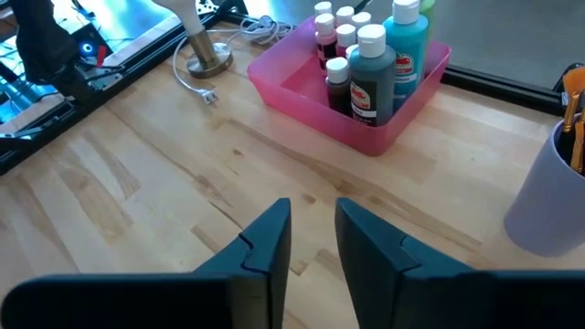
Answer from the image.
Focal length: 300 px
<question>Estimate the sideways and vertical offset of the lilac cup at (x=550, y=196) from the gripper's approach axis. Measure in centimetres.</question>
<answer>19.3 cm to the right, 5.2 cm down.</answer>
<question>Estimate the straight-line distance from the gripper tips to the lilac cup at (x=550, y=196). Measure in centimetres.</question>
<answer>Approx. 22.9 cm.</answer>
